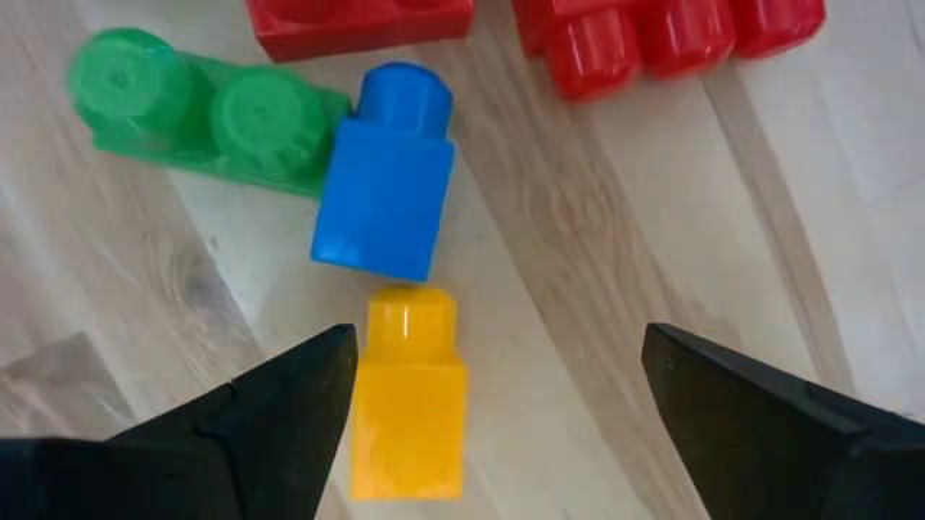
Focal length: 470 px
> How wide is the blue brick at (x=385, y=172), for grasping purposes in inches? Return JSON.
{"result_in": 1.2}
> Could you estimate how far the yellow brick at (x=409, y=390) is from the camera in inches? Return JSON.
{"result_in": 4.9}
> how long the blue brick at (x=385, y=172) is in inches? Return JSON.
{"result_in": 2.3}
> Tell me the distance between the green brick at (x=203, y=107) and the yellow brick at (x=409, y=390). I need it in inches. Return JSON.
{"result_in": 3.5}
